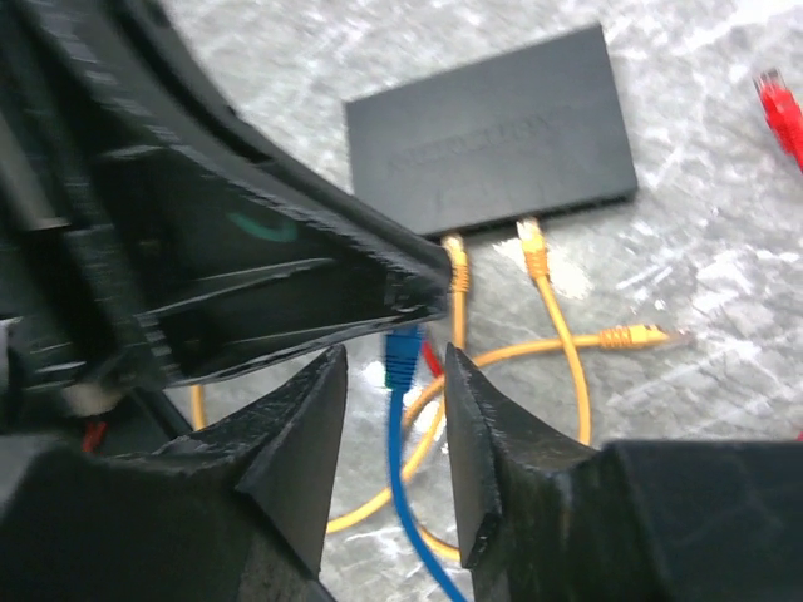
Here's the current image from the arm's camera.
If pixel rows were numbered from the bottom of the photo upward, which of the yellow plug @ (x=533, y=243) or the red connector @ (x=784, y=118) would sit on a lower-numbered row?
the yellow plug
To carry the red connector over to the yellow plug, should the arm head toward the right side of the frame?
no
Scanning this photo from bottom to top, which do you reach first, the yellow plug or the red connector?
the yellow plug
To centre the yellow plug, which direction would be counterproductive to pan, left or right?
left
Would turning the camera right swing it toward or away from the red connector?
toward
